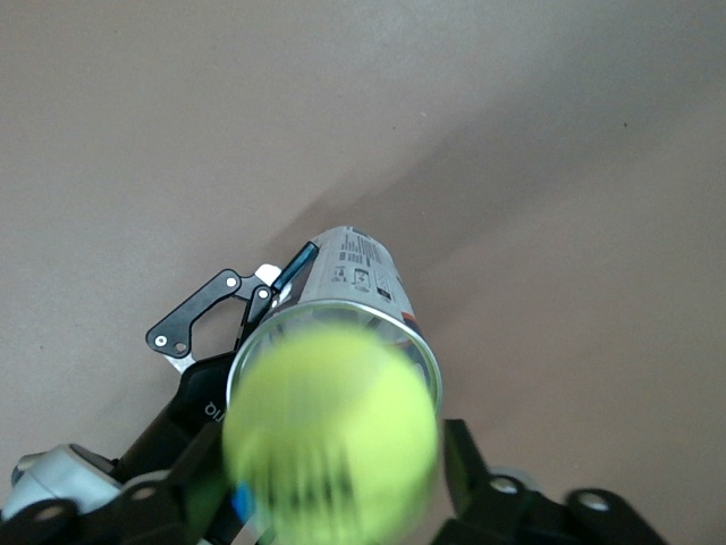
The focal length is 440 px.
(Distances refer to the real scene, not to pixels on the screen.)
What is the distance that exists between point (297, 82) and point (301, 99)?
12mm

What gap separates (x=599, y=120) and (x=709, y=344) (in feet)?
0.771

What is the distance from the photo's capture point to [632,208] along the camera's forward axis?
14.05 inches

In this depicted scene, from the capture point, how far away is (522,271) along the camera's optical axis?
14.41 inches

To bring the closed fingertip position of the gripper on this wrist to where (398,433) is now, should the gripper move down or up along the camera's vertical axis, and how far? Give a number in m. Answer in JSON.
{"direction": "up", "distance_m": 0.018}

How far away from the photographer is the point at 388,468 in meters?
0.112

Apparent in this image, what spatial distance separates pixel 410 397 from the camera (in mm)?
121

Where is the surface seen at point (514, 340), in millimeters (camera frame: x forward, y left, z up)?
(383, -130, -57)

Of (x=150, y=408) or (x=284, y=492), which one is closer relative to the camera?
(x=284, y=492)

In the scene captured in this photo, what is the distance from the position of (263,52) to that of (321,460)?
29.0cm

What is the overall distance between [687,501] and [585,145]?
1.266 feet

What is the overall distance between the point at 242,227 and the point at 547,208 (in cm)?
24.3

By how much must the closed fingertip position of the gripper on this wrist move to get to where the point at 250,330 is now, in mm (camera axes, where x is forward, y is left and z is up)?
(44, 44, 33)

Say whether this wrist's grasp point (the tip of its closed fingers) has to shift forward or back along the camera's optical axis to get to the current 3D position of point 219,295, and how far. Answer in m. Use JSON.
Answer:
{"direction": "forward", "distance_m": 0.046}

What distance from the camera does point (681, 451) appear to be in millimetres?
429

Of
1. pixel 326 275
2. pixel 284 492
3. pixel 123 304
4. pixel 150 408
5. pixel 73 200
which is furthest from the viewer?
pixel 150 408

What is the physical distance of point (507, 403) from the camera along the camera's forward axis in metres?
0.401

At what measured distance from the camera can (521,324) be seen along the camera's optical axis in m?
0.379

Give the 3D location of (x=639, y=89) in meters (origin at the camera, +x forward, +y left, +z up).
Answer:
(0.331, -0.208, 0.141)

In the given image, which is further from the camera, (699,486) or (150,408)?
(699,486)

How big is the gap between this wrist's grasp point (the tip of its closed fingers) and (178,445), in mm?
96

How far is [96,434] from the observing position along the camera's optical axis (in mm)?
382

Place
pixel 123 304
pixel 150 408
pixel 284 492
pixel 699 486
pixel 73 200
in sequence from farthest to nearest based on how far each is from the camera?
1. pixel 699 486
2. pixel 150 408
3. pixel 123 304
4. pixel 73 200
5. pixel 284 492

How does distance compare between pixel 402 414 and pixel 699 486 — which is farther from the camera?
pixel 699 486

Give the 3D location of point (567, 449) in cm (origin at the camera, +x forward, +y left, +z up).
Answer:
(42.0, -19.5, -16.8)

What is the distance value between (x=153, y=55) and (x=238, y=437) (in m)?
0.293

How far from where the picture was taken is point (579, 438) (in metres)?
0.418
